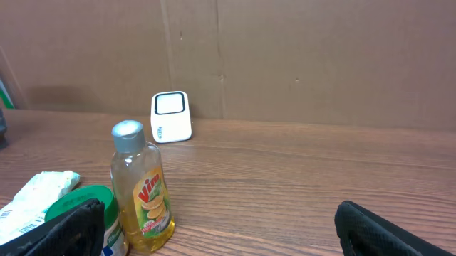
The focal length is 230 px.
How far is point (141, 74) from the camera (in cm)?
66.6
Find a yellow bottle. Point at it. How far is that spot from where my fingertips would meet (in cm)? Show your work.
Where the fingertips would meet: pixel (225, 211), depth ≈ 9.5 cm
Yellow bottle: pixel (137, 171), depth ≈ 24.4 cm
Ahead = object depth - fingertip depth = 24.4 - 9.5 = 14.9 cm
Right of the fingertips ≈ -9.4 cm
Down from the fingertips ≈ 1.3 cm
Straight-line distance = sqrt(ahead^2 + right^2 + down^2) = sqrt(14.9^2 + (-9.4)^2 + 1.3^2) = 17.7 cm
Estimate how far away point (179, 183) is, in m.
0.407
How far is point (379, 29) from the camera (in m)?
0.473
